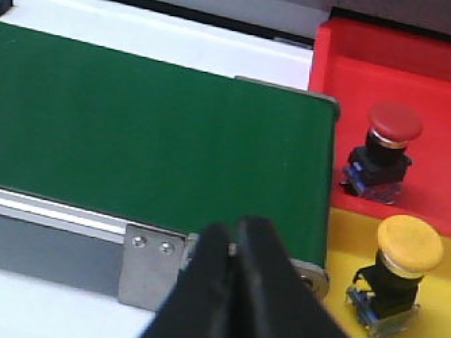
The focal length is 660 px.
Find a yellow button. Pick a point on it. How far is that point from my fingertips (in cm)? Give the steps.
Where the fingertips would meet: at (249, 273), depth ≈ 11.7 cm
Yellow button: at (408, 242), depth ≈ 37.2 cm
Ahead = object depth − fingertip depth = 37.2 − 11.7 = 25.5 cm
Right of the fingertips ≈ 9.5 cm
Down from the fingertips ≈ 5.3 cm
Total distance = √(ahead² + right² + down²) = √(25.5² + 9.5² + 5.3²) = 27.7 cm
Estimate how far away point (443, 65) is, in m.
0.633
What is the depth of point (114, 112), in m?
0.427
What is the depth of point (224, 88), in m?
0.466
